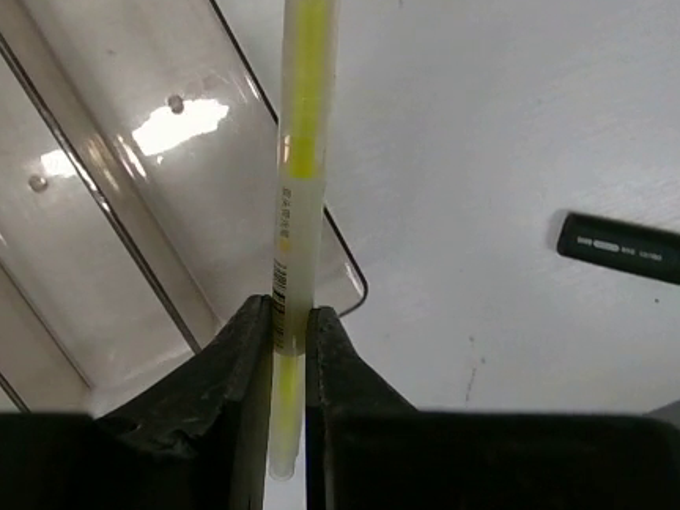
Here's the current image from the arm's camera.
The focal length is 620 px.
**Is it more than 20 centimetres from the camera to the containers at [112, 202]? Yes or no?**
Yes.

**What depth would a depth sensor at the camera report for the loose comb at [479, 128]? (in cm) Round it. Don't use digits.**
Can't see any loose comb.

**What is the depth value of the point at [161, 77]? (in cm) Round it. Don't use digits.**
Twenty-nine centimetres.

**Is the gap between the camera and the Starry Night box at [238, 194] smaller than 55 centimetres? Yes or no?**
Not found.

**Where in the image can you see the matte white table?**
[565, 21]

